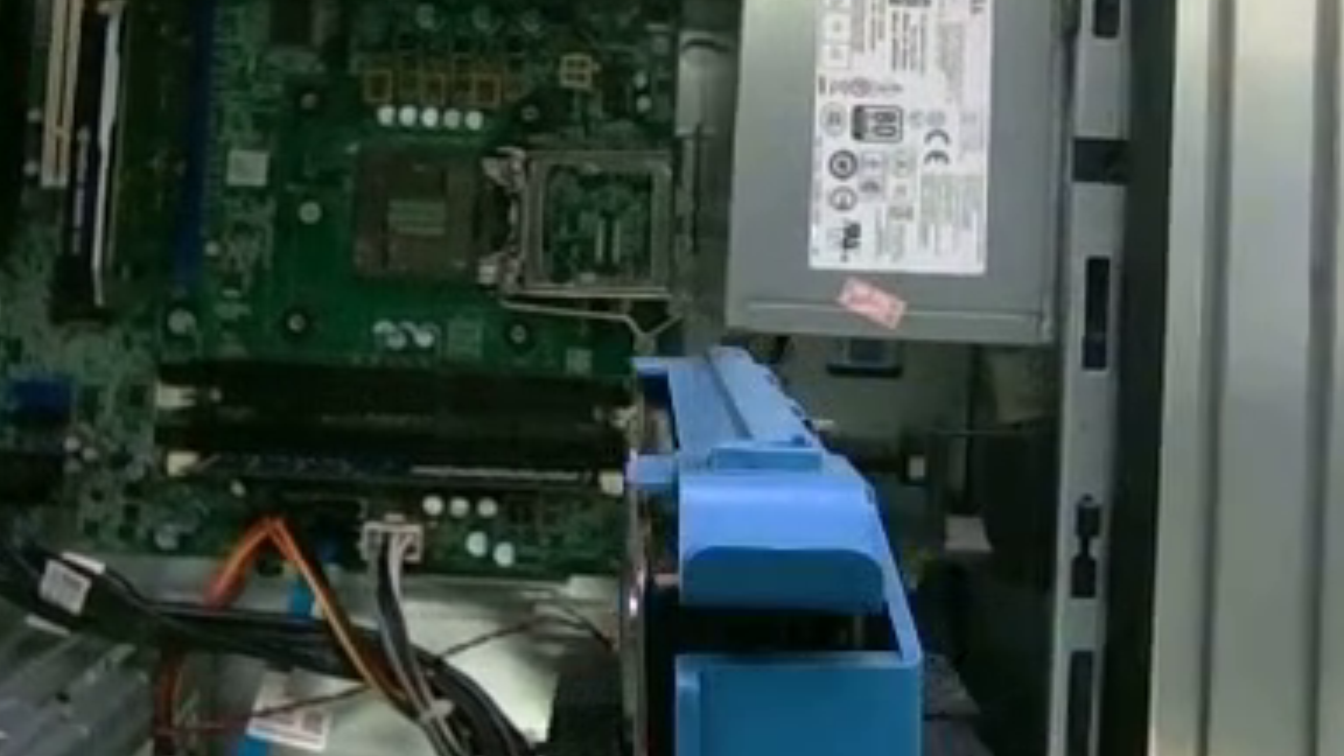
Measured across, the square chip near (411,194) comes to 41 mm.
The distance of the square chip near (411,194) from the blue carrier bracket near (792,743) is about 372 mm.
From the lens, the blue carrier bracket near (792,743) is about 113 mm away.
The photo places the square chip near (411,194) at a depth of 470 mm.
